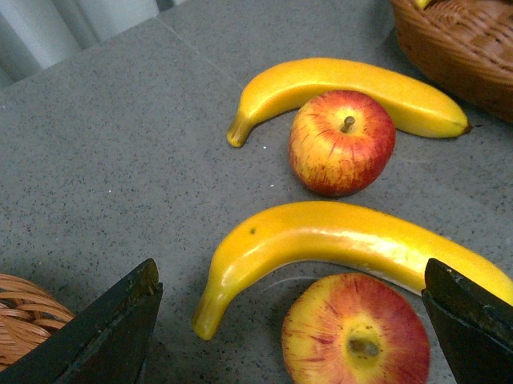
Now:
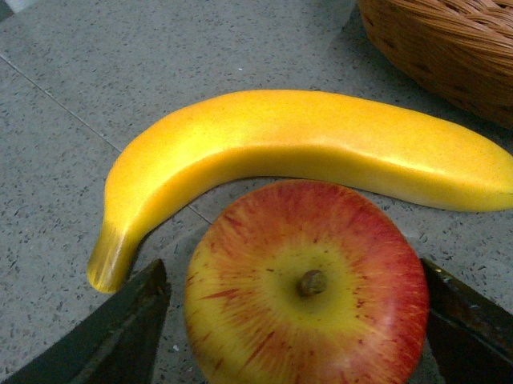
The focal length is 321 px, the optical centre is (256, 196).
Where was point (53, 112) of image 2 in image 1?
[201, 62]
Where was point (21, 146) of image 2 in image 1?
[183, 77]
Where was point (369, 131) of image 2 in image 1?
[382, 83]
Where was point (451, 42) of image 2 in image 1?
[430, 42]
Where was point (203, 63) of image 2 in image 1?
[293, 47]
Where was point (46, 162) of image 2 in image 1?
[198, 87]
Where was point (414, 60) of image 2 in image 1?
[419, 56]
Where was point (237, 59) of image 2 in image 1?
[314, 47]
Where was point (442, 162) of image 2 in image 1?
[417, 101]
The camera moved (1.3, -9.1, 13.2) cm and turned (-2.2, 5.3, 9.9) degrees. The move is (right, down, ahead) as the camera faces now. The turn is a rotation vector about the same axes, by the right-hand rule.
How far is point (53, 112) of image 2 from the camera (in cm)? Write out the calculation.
Match in image 1: (201, 62)
Lens distortion: small
Corrected for the turn = (201, 62) rotated by (2.2, -5.3, -9.9) degrees = (144, 59)
Parallax in x = 144 − 53 = 91 px
Pixels from centre = 144 − 256 = -112 px
Depth = (focal length × move right − pixels from centre × move ahead) ÷ parallax = (321 × 1.3 − (-112) × 13.2) ÷ 91 = (417.3 − (-1478.4)) ÷ 91 = 1895.7 ÷ 91 = 20.8 cm
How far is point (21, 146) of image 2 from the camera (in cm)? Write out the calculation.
Match in image 1: (183, 77)
Lens distortion: small
Corrected for the turn = (183, 77) rotated by (2.2, -5.3, -9.9) degrees = (128, 77)
Parallax in x = 128 − 21 = 107 px
Pixels from centre = 128 − 256 = -128 px
Depth = (focal length × move right − pixels from centre × move ahead) ÷ parallax = (321 × 1.3 − (-128) × 13.2) ÷ 107 = (417.3 − (-1689.6)) ÷ 107 = 2106.9 ÷ 107 = 19.7 cm
